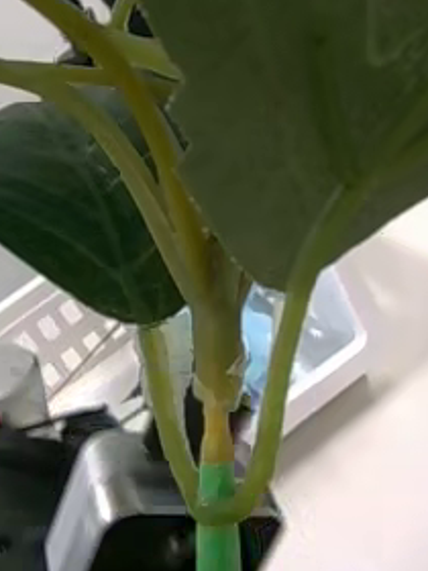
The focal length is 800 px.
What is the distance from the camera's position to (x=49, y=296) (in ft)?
2.46

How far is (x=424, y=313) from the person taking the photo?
630 millimetres

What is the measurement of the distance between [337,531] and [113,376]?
30.0 centimetres

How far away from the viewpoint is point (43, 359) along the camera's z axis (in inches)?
30.00

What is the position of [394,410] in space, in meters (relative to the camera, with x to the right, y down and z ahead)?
(0.126, 0.087, 0.566)

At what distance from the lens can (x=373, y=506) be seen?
511 mm

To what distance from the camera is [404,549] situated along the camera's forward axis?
1.567 feet

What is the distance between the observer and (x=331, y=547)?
1.650 ft

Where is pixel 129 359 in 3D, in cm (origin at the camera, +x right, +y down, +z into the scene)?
(-7.9, 6.9, 76.0)

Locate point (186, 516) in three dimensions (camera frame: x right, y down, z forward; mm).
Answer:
(-5, 45, 159)

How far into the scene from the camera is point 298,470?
0.56 meters

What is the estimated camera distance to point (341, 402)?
0.60 metres

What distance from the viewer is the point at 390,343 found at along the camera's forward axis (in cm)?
62.1
